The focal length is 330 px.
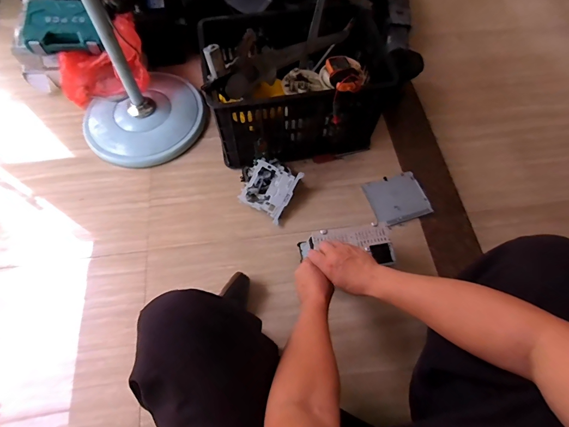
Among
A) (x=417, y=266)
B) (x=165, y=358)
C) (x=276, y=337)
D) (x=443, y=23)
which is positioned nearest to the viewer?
(x=165, y=358)

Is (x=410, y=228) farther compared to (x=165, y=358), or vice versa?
(x=410, y=228)

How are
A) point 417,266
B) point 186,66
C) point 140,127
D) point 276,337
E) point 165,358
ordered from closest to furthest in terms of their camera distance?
point 165,358, point 276,337, point 417,266, point 140,127, point 186,66

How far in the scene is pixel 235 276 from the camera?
2.735 feet

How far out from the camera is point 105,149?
105.1cm

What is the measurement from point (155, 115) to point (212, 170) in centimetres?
28.2

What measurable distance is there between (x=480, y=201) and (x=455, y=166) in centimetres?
13.9

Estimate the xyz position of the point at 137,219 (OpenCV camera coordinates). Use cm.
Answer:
(-43.6, 1.9, 97.5)

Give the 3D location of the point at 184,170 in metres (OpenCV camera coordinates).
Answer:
(-0.320, -0.137, 1.052)

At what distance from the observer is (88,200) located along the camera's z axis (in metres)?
0.98

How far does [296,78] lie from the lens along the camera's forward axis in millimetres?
887

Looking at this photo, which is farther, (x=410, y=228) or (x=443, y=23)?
(x=443, y=23)

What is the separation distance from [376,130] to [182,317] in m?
0.93

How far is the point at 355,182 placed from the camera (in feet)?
3.44

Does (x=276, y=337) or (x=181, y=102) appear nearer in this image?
(x=276, y=337)

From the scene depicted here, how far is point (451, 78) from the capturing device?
1225 millimetres

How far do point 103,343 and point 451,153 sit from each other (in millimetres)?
1156

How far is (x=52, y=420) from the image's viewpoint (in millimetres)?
760

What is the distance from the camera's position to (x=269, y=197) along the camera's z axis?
0.97 meters

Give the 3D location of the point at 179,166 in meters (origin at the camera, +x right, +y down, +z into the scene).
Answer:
(-0.339, -0.150, 1.060)

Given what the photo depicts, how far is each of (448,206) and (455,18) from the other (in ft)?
3.22

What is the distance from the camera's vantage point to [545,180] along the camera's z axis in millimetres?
1125

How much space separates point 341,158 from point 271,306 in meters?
0.53
